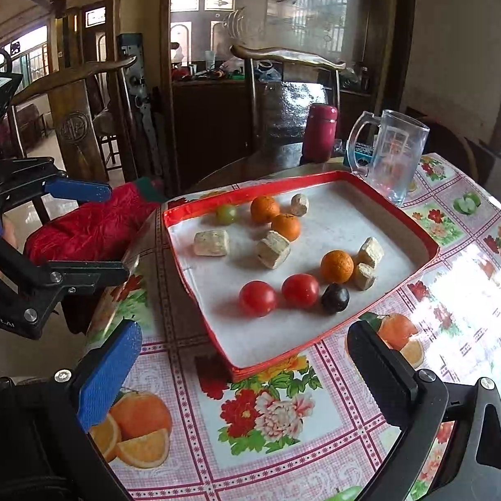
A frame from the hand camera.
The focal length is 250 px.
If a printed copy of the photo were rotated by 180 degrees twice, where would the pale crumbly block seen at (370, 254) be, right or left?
right
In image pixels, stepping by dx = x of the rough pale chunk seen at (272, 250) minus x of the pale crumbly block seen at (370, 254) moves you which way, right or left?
left
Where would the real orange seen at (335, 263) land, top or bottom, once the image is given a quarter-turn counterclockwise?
top
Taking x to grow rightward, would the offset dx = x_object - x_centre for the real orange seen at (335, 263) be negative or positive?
positive
